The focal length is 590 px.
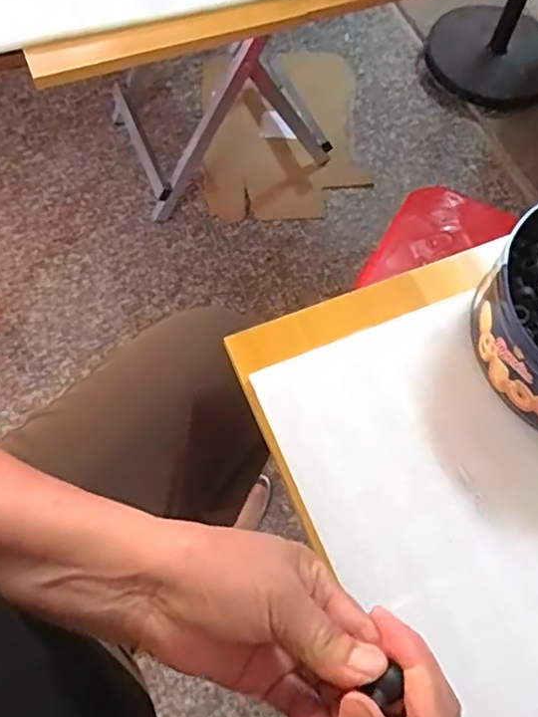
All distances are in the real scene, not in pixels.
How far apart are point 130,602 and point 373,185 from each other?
1064mm

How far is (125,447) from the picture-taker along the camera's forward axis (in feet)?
1.665

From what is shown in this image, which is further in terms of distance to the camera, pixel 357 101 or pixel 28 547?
pixel 357 101

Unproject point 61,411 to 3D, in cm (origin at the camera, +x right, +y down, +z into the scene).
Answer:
(-17.5, 4.4, 50.7)

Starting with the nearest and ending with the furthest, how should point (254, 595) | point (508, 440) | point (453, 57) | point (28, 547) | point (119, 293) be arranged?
point (254, 595), point (28, 547), point (508, 440), point (119, 293), point (453, 57)

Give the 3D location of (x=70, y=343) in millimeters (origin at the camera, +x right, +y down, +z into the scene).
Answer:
(-340, -27, 1026)

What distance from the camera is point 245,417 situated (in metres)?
0.504

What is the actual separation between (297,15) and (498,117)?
737 mm

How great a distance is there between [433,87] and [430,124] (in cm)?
11.4

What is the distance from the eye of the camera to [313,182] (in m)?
1.190

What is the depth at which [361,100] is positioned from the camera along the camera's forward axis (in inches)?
51.44

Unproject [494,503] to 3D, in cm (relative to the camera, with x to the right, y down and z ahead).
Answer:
(15.8, 10.1, 41.3)

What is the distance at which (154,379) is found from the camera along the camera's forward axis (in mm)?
521

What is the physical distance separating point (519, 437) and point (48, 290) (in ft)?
2.853

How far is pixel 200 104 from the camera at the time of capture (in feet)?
4.272

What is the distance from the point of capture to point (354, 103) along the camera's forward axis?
130.2 cm

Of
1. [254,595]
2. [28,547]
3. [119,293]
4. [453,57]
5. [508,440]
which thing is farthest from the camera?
[453,57]

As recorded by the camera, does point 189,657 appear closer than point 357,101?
Yes

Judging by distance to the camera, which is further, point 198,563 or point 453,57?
point 453,57

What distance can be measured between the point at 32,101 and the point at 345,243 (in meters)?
0.760

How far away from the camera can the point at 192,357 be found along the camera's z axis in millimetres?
524

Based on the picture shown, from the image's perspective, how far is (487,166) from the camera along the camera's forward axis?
117.8 cm

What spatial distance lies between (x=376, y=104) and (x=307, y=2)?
0.700 m
